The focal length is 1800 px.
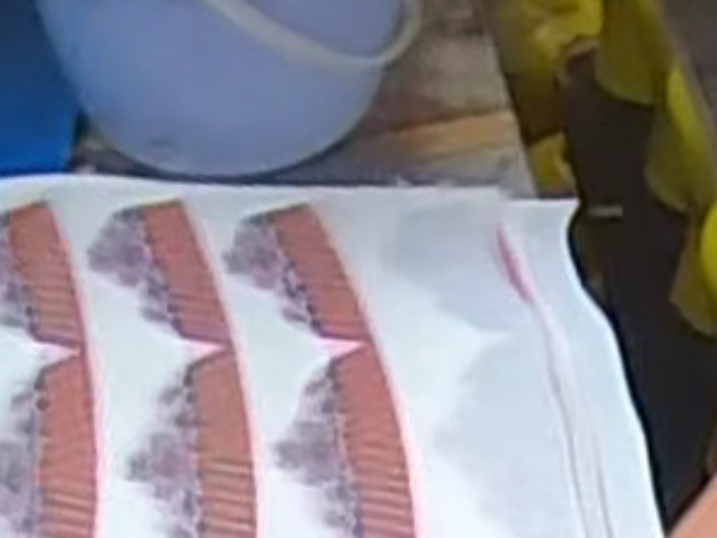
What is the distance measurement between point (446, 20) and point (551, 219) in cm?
14.1

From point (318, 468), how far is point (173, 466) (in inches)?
1.62

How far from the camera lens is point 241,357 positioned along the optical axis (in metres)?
0.545

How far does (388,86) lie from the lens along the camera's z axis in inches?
25.71

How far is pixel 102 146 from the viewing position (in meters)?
0.644

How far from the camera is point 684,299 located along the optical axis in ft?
3.488

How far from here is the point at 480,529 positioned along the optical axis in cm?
49.3

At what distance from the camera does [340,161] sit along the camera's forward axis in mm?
620

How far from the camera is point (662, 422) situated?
1215mm

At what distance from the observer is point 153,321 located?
1.813ft

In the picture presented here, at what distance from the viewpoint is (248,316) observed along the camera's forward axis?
21.95 inches

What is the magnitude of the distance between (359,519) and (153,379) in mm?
82

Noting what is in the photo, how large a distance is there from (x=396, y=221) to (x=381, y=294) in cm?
4.1

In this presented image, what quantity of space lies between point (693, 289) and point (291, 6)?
551 mm

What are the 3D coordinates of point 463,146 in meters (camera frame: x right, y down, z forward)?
(0.037, -0.043, 0.634)

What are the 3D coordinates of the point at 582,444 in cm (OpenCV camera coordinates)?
(6.3, 4.9, 51.4)

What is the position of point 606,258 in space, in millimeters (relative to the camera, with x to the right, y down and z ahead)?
(160, -7, 1178)

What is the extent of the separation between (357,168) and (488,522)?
0.163 metres
